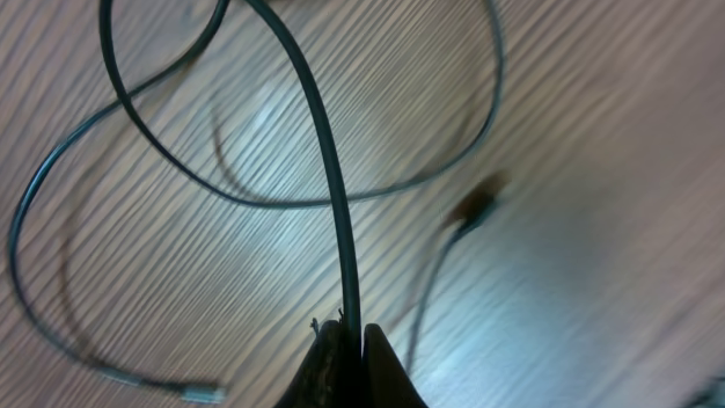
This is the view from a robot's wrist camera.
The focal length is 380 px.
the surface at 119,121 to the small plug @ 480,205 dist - 23.8 centimetres
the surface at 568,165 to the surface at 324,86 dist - 16.3 centimetres
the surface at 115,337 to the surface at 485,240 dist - 26.4 centimetres
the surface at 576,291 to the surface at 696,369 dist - 10.4 centimetres
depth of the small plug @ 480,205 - 24.4 centimetres
